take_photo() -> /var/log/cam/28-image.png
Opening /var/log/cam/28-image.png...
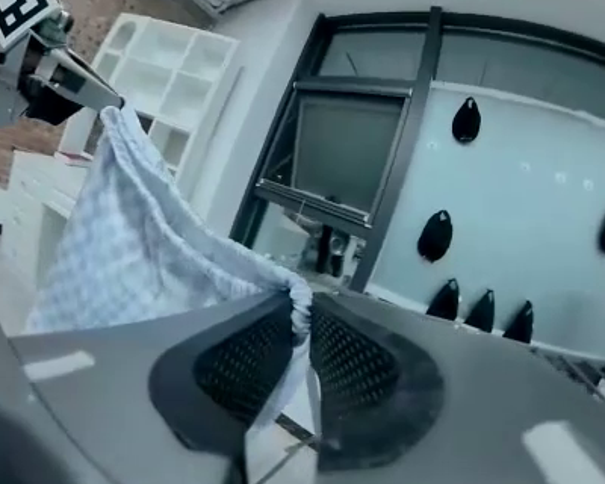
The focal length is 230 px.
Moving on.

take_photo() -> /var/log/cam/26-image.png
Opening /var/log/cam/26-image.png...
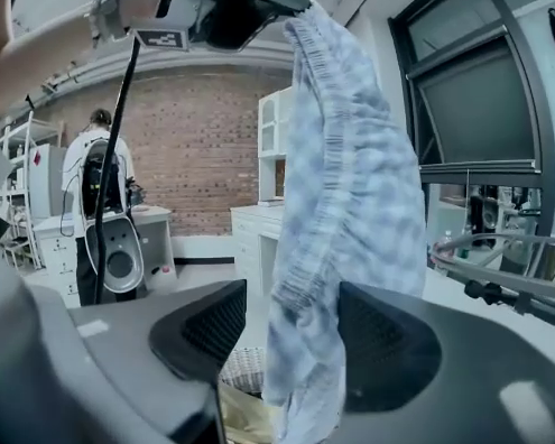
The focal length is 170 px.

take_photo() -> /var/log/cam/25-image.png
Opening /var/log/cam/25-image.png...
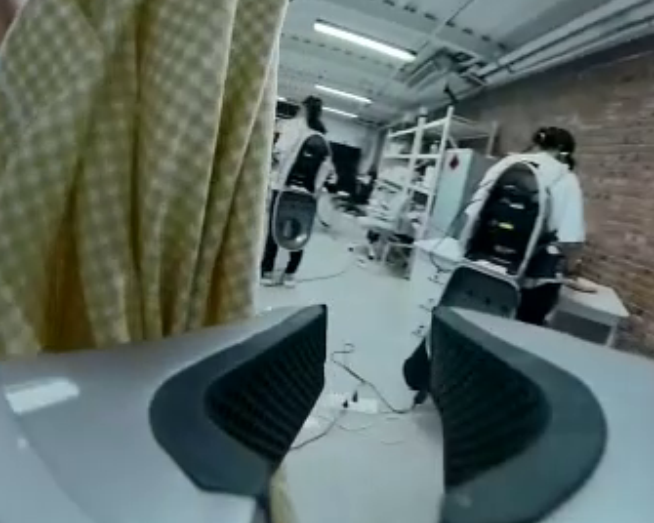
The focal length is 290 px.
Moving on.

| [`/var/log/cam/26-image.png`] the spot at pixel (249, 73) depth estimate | 5 ft |
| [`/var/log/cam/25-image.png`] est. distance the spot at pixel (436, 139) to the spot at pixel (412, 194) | 3 ft |
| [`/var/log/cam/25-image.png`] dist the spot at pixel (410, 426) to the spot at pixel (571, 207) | 4 ft |
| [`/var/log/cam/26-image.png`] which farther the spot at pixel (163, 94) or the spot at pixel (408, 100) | the spot at pixel (163, 94) |
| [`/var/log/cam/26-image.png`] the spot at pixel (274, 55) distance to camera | 4 ft |
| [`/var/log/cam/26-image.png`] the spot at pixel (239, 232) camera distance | 5 ft |
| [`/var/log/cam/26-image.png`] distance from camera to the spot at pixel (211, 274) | 6 ft |
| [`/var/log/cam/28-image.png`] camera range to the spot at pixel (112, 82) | 3 ft |
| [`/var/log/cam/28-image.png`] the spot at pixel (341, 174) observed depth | 5 ft |
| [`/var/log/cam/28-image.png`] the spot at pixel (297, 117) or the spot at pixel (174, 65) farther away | the spot at pixel (297, 117) |
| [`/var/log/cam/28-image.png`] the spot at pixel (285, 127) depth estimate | 5 ft |
